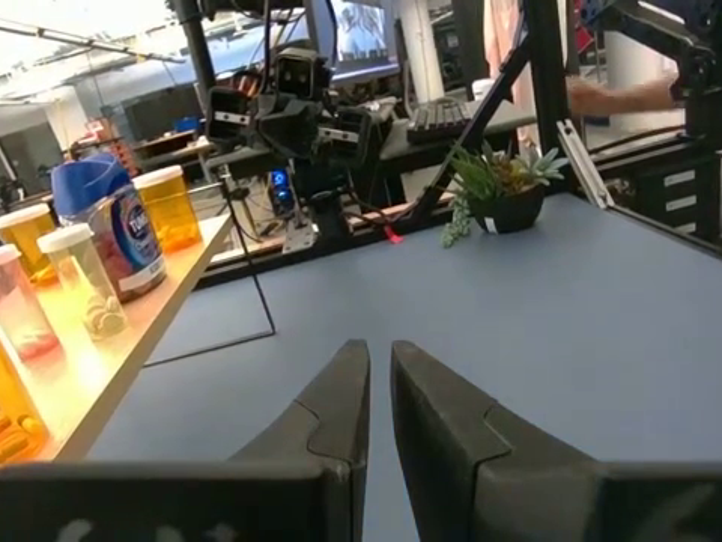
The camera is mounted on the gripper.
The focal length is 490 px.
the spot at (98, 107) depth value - 3.476 m.
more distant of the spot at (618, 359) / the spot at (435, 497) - The spot at (618, 359).
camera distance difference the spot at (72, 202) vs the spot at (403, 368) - 0.210 m.
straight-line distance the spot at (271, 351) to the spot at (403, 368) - 0.377 m.
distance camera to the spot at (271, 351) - 0.450 m.
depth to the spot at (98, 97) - 3.457 m.
